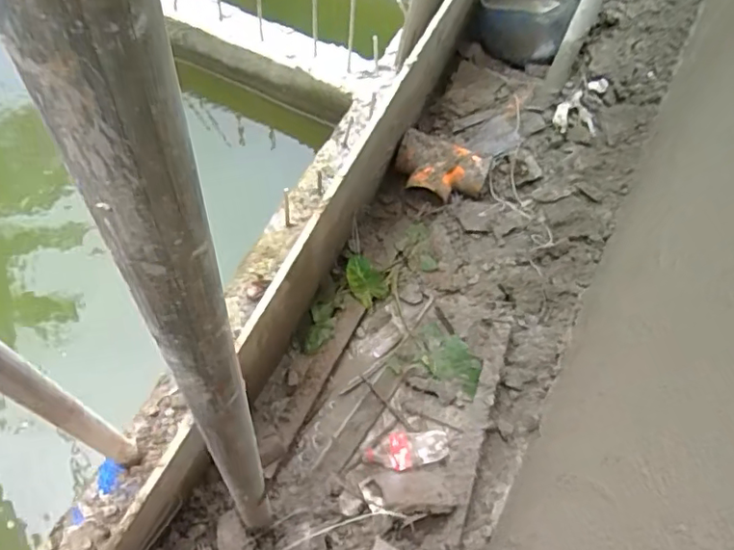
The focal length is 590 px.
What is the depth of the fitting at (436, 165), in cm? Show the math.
Edges: (397, 151), (485, 186)
Physical size: about 24.9 cm
Size in the image = sqrt((485 - 397)^2 + (186 - 151)^2) = 95 px
Depth = focal length * physical size / size in the image = 590 * 24.9 / 95 = 154.6 cm
